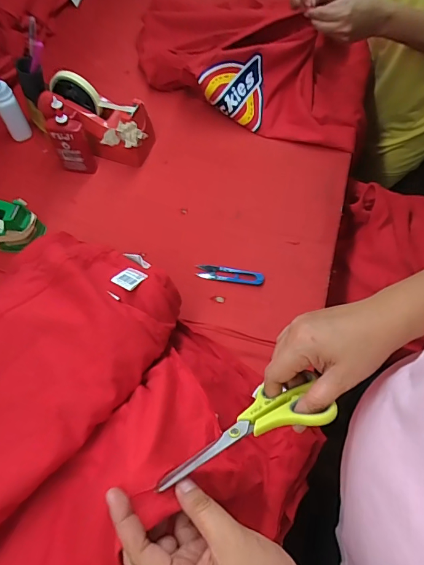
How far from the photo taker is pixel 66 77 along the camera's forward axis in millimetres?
620

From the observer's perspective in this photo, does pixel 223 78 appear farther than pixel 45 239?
Yes

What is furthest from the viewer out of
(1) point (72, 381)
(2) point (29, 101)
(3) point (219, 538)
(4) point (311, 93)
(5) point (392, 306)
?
(4) point (311, 93)

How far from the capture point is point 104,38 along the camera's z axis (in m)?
0.841

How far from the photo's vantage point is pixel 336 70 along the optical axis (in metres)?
0.780

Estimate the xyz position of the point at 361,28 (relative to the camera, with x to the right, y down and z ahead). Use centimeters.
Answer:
(26.0, -44.3, 68.0)

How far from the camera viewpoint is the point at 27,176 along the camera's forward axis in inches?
26.30

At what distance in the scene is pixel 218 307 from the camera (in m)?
0.585

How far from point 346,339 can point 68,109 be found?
0.540 meters

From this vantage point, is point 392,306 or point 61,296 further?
point 61,296

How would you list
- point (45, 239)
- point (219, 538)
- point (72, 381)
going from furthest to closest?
point (45, 239)
point (72, 381)
point (219, 538)

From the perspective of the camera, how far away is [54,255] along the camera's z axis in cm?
44.2

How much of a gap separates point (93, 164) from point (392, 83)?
2.121 feet

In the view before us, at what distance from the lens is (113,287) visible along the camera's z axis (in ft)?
1.554

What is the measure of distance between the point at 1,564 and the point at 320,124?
0.798 meters

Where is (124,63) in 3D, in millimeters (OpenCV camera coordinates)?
(-182, -455, 809)

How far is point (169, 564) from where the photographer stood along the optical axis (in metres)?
0.274

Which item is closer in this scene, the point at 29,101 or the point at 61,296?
the point at 61,296

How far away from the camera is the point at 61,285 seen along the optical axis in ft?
1.444

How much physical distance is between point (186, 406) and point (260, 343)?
17.5 cm

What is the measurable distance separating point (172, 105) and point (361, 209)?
1.354 feet

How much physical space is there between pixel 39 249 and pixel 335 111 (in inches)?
23.46

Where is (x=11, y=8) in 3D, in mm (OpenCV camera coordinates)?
(-383, -523, 744)
